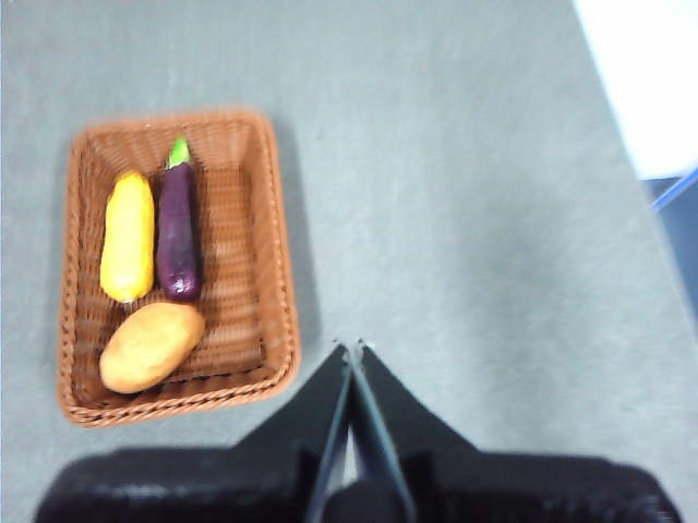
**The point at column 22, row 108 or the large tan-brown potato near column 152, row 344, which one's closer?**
the large tan-brown potato near column 152, row 344

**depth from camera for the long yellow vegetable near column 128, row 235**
17.9in

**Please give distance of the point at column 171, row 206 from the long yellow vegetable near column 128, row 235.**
1.9in

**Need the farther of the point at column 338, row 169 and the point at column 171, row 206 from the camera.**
the point at column 338, row 169

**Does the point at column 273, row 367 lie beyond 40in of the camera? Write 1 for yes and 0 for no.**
0

